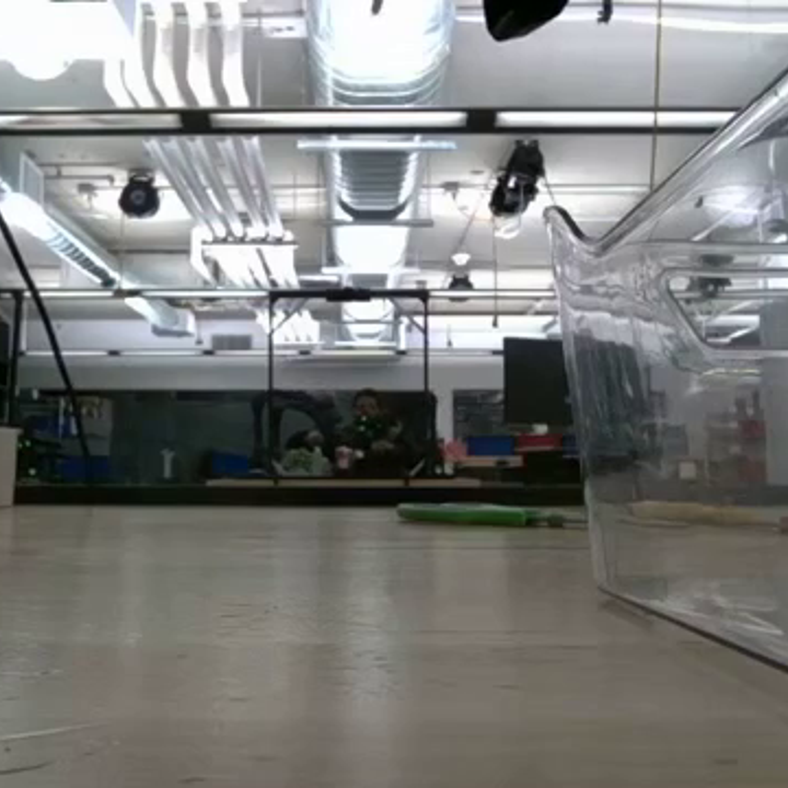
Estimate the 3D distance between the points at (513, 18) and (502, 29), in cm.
1.4
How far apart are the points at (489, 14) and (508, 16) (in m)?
0.025
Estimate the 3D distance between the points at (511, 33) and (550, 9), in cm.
2.9
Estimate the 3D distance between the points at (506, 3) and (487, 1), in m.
0.010
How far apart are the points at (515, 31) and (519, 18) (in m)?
0.019
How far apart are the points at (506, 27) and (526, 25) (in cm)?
0.9
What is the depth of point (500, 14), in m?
0.336
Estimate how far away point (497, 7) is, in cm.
34.9
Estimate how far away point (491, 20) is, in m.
0.349
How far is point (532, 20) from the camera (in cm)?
33.3
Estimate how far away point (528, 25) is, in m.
0.338
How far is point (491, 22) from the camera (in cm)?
34.7
